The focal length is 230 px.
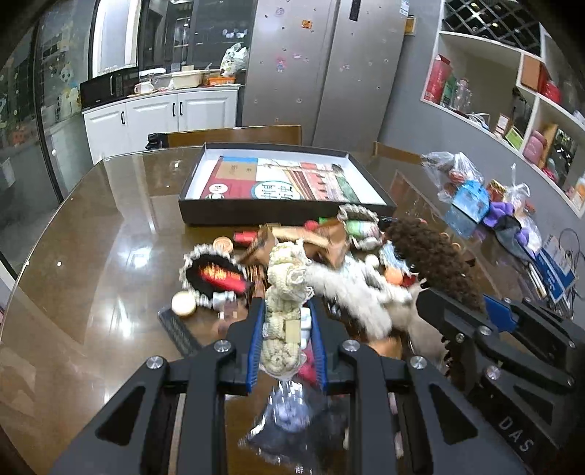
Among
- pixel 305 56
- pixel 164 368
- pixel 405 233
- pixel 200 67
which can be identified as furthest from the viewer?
pixel 200 67

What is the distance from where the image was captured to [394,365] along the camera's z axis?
0.230ft

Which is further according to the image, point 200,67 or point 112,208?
point 200,67

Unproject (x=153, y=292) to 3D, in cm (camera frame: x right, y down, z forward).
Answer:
(-14.4, 5.1, 20.8)

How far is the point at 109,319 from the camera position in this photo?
174 mm

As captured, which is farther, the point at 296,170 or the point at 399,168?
the point at 399,168

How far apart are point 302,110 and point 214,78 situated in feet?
2.702

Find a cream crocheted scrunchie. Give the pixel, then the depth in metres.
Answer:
[285,292], 0.114 metres

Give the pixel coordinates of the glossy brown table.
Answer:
(91, 238)

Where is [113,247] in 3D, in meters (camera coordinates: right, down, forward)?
(-0.234, 0.002, 0.240)

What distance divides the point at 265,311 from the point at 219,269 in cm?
12.2

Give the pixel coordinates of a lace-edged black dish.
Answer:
(196, 268)

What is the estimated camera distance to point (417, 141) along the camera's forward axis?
105.5 cm

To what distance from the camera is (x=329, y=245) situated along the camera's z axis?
24.8 centimetres

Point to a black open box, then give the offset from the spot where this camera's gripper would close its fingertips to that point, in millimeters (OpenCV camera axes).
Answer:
(285,183), offset (-2, -142, 248)

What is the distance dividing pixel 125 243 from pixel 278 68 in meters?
1.184

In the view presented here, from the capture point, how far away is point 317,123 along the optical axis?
121.3 cm

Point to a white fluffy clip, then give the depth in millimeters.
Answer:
[351,292], 198 millimeters

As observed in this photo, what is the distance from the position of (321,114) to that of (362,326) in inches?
51.72

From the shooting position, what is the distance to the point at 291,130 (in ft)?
1.968

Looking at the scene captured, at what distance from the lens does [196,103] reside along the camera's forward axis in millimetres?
1294

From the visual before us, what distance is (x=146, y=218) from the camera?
11.30 inches
